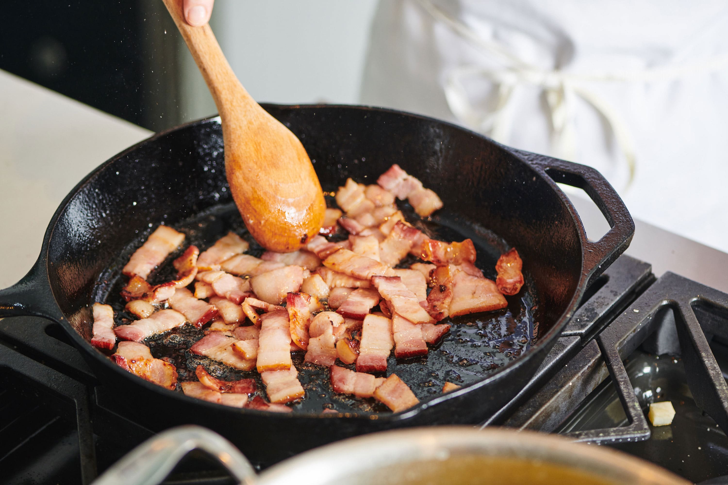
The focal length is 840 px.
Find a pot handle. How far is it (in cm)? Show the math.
Location: (600, 198)
Edges: (542, 155), (619, 255)
Span in pixels = √((619 - 542)² + (255 - 155)²) = 126 px
Physical span ≈ 7.1 cm
Depth = focal length × physical span / span in pixels = 840 × 7.1 / 126 = 47.3 cm
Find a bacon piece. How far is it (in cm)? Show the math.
Location: (355, 264)
Edges: (324, 259), (392, 273)
Span in pixels = √((392 - 324)² + (273 - 259)²) = 69 px
Physical span ≈ 4.2 cm
Depth = focal length × physical span / span in pixels = 840 × 4.2 / 69 = 51.1 cm
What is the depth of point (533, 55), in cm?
65.2
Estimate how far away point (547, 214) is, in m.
0.510
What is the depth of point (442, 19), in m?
0.680
